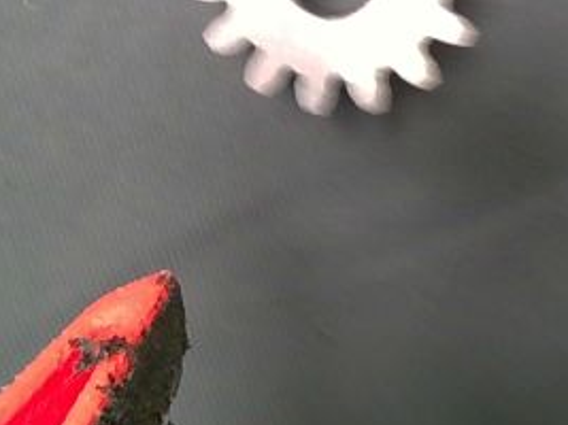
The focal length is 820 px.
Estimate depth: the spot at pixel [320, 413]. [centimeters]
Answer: About 16.1 centimeters
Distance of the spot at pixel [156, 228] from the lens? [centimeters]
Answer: About 15.3 centimeters
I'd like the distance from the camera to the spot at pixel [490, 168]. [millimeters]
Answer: About 145 millimeters
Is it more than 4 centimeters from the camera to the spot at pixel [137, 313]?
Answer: Yes
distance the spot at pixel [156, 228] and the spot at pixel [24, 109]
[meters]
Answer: About 0.031 meters
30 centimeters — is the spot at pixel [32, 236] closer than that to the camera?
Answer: Yes
